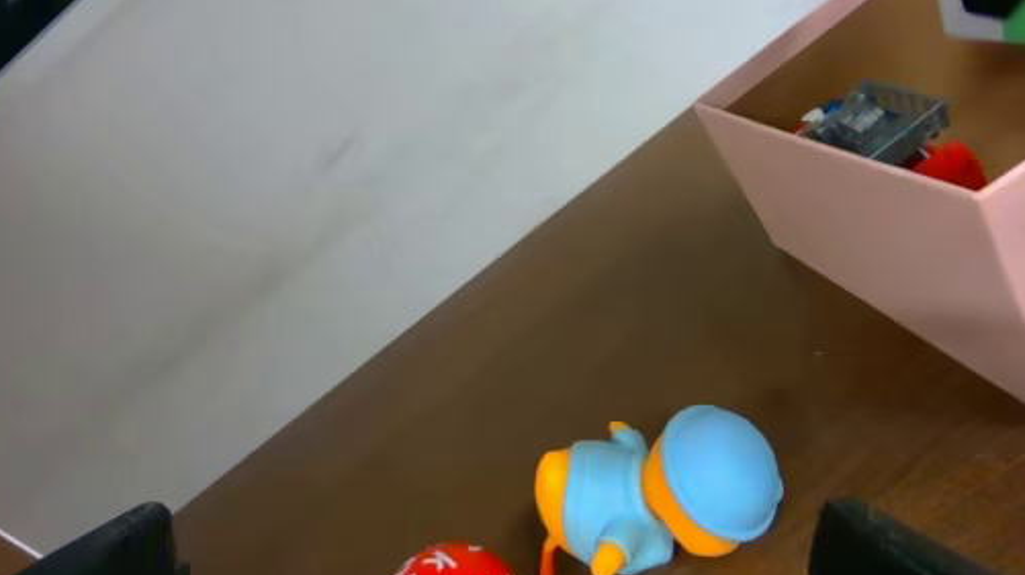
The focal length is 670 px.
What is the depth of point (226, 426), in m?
0.67
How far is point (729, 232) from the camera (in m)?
0.43
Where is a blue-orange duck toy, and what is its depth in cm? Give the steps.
Pixel: (631, 500)
Endpoints: (540, 515), (776, 466)
Apparent size = √((776 − 540)² + (515 − 466)²) = 241 px
True size ≈ 10.3 cm
Depth = focal length × true size ÷ apparent size = 670 × 10.3 ÷ 241 = 28.6 cm
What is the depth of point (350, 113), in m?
0.57
